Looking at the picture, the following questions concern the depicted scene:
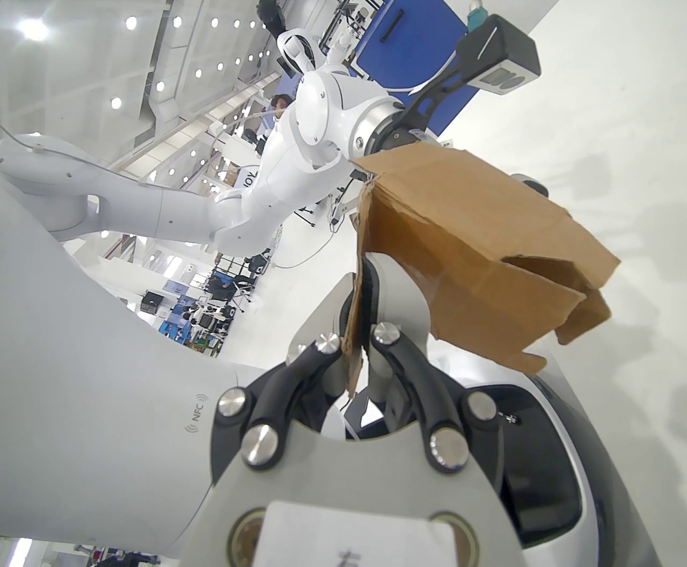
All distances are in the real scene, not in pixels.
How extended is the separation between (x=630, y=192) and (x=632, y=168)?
0.030m

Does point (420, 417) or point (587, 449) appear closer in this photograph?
point (420, 417)

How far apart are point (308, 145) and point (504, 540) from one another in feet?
1.150

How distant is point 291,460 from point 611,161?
39.8 cm

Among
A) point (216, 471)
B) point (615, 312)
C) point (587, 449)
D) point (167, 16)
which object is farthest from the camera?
point (167, 16)

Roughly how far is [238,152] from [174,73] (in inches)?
65.31

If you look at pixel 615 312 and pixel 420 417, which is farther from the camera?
pixel 615 312

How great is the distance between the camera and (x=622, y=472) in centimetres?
16.9

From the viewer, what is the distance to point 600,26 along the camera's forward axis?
34.0 cm

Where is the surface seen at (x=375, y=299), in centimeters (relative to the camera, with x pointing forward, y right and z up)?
(9.9, 1.0, -1.2)

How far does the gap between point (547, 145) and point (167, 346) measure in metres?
0.547

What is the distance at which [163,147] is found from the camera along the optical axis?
4.627 metres

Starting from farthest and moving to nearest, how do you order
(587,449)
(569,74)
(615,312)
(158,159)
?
(158,159) → (569,74) → (615,312) → (587,449)

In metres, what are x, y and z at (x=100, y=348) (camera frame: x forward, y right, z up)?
(0.215, -0.231, -0.074)

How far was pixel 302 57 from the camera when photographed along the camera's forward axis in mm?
1807

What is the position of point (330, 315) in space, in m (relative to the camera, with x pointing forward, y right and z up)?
(0.097, -0.008, -0.018)

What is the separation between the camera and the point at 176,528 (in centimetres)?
20.3

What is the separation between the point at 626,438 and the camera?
0.177 m

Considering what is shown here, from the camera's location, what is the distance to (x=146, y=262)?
15.981ft

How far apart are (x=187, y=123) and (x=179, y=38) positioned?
1381mm

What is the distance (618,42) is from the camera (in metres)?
0.307

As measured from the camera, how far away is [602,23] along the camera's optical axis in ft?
1.110

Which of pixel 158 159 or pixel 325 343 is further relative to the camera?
pixel 158 159
